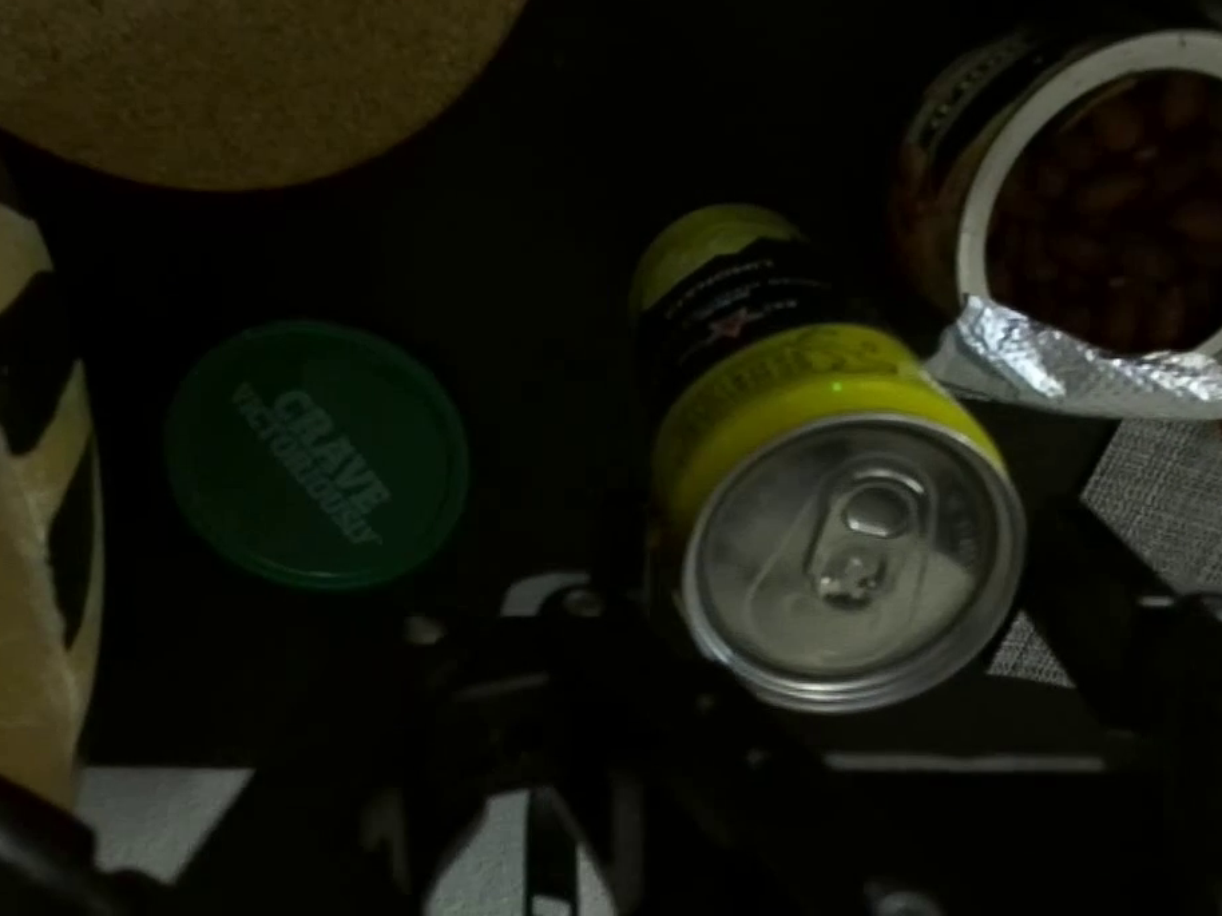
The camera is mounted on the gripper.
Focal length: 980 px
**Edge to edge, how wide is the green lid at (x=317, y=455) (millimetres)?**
88 millimetres

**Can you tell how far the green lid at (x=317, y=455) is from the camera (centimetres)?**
29.0 centimetres

